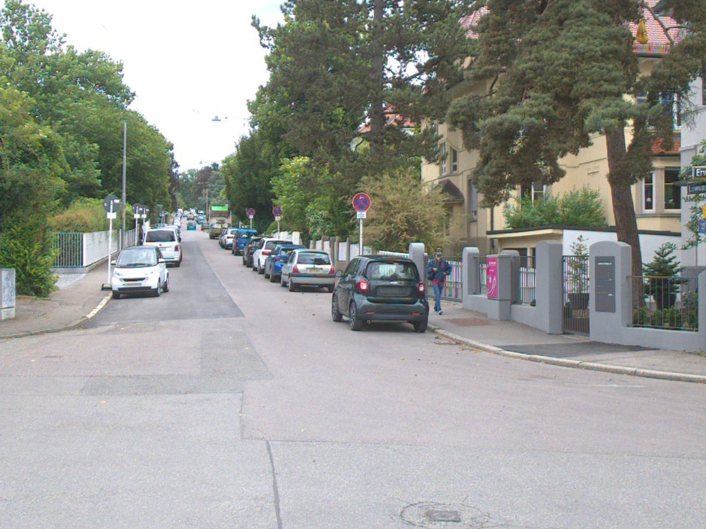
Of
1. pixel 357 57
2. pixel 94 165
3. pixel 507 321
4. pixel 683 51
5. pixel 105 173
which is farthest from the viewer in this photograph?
pixel 105 173

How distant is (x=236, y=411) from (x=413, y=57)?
106 feet

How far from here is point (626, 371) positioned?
1332 cm

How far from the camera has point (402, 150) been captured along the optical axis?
37.2m

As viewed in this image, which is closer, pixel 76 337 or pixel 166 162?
pixel 76 337

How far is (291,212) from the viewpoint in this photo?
51.9 metres

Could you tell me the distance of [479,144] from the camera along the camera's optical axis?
18.9m

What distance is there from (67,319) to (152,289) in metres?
6.21

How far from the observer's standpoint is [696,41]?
1649 cm

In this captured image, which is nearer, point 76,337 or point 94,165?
point 76,337

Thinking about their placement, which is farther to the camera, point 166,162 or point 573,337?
point 166,162

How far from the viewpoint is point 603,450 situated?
294 inches

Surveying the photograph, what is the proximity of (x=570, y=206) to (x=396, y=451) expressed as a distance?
3163cm

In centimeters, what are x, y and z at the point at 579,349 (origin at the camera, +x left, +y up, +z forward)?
(-394, -140, 1567)

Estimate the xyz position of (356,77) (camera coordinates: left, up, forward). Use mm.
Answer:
(-175, 7662, 38220)

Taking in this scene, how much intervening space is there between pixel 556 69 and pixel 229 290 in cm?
1729

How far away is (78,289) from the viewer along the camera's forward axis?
32.5m

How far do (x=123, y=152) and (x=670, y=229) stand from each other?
41444 mm

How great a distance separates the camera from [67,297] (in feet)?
90.6

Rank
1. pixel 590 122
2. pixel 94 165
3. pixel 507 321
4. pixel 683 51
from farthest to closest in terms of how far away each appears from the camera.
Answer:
pixel 94 165
pixel 507 321
pixel 683 51
pixel 590 122

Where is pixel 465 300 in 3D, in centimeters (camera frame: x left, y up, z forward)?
(-298, -90, 2369)

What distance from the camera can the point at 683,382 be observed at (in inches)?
487

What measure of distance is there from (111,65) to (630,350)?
63.6m
